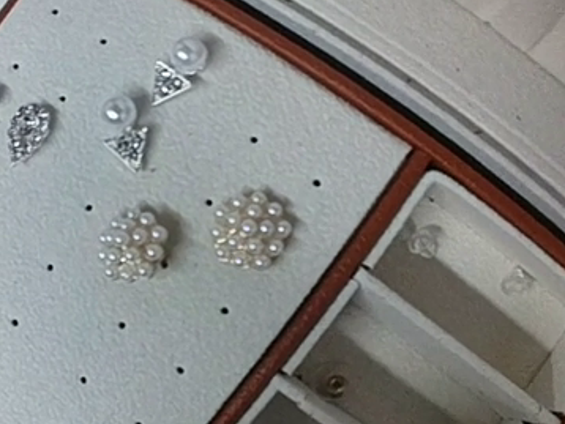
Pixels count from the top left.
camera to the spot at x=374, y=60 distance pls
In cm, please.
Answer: 10.0 cm or so.
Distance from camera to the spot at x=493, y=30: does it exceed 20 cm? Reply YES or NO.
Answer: NO
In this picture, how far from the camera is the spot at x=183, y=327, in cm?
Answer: Its depth is about 9.8 cm.
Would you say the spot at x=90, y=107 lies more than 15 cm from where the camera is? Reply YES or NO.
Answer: NO
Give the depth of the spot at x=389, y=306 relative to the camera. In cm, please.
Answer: 10.0 cm.
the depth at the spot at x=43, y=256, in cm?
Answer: It's 10.0 cm away.
